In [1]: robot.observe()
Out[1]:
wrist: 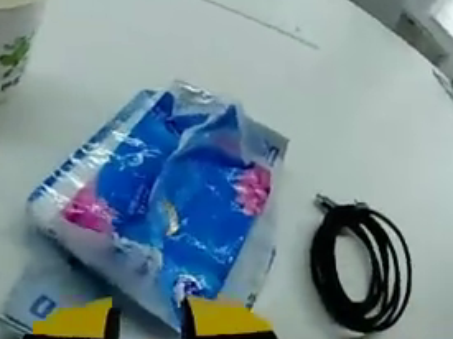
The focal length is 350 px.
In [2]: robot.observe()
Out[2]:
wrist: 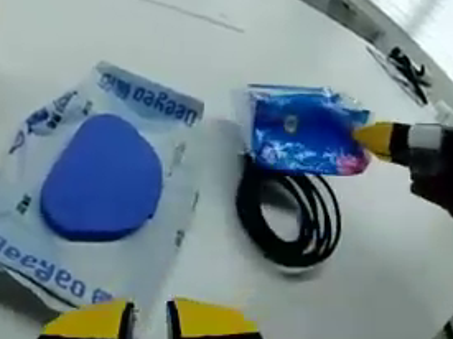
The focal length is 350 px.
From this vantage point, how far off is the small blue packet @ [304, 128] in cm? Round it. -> From the lens, the small blue packet @ [304, 128] is about 33 cm away.
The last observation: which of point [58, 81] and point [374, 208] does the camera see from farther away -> Comparing point [58, 81] with point [374, 208], the object at greater depth is point [374, 208].
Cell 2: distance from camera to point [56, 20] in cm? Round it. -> The depth of point [56, 20] is 33 cm.
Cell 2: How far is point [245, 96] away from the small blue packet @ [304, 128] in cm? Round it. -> The estimated distance from the small blue packet @ [304, 128] to point [245, 96] is 6 cm.
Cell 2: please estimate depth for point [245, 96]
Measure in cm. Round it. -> The distance from the camera to point [245, 96] is 33 cm.
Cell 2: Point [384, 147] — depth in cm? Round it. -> Along the camera's viewing axis, point [384, 147] is 30 cm out.
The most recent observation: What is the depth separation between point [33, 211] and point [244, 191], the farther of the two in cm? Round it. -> The depth of point [244, 191] exceeds that of point [33, 211] by 11 cm.
